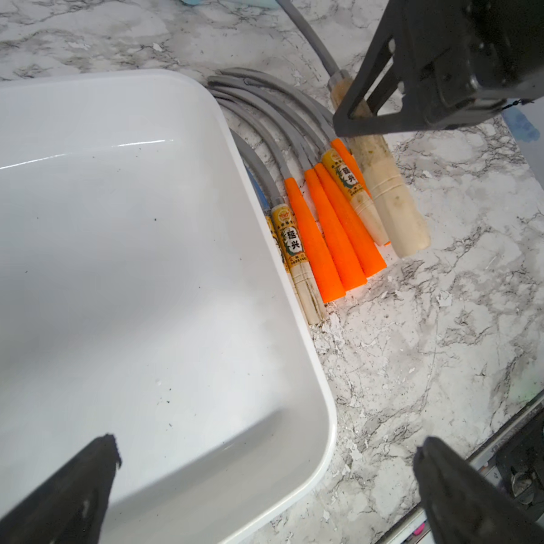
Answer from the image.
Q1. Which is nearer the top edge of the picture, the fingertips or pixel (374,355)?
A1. Pixel (374,355)

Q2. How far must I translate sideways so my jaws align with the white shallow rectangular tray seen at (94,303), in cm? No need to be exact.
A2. 15 cm to the left

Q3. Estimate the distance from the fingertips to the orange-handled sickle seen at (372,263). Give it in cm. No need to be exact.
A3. 30 cm

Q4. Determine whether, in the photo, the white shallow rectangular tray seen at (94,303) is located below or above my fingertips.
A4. Above

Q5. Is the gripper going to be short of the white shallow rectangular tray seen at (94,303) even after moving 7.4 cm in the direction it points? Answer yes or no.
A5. Yes

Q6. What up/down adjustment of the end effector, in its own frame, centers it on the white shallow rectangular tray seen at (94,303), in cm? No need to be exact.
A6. 6 cm down

